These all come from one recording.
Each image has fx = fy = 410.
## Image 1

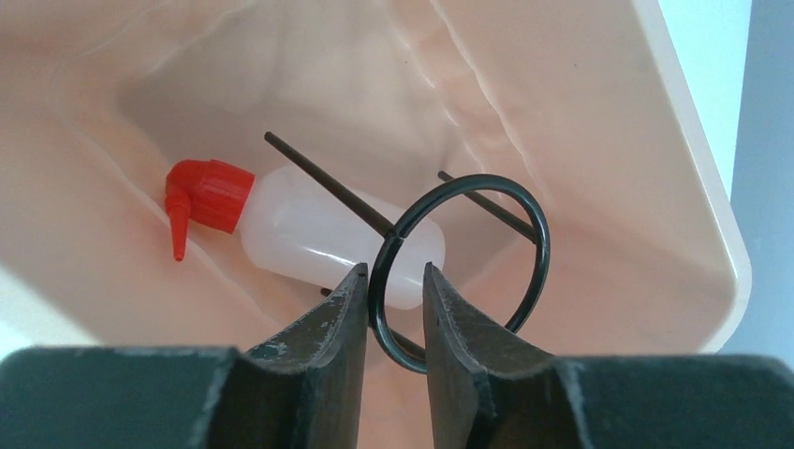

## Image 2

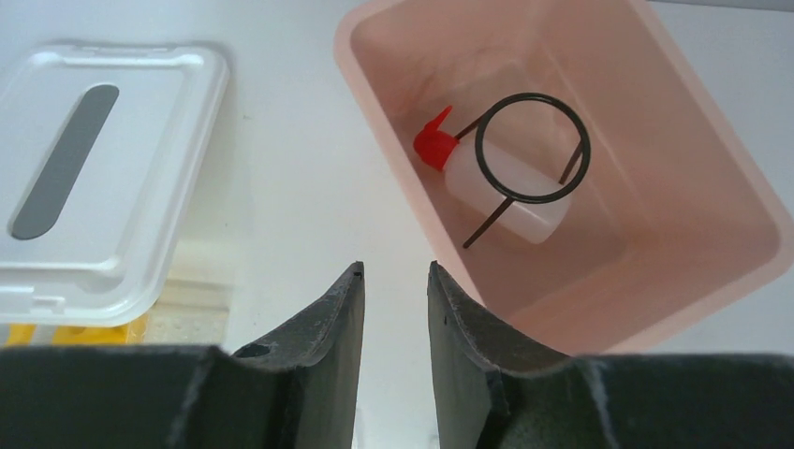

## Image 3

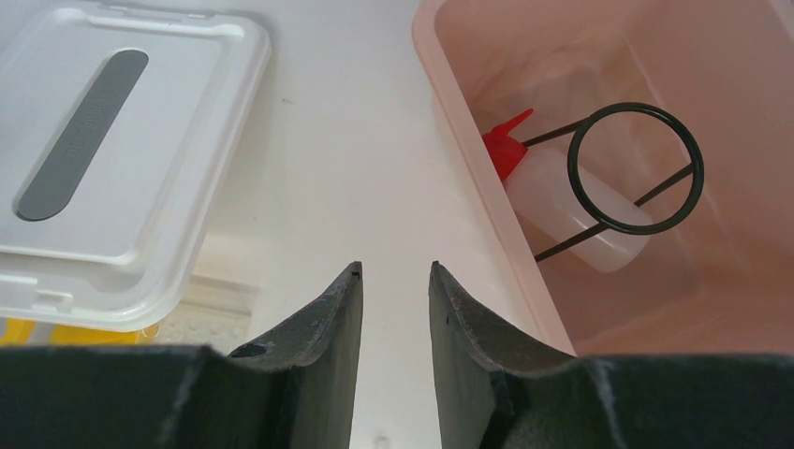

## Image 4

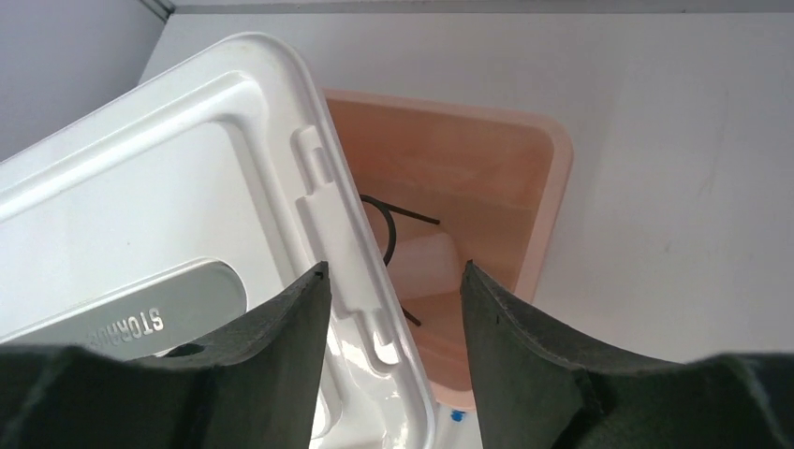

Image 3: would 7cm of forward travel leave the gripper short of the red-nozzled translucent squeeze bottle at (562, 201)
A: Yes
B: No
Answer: A
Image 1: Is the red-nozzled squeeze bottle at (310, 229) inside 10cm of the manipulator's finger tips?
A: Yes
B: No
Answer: A
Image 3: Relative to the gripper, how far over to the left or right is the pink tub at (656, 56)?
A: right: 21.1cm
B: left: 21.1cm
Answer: A
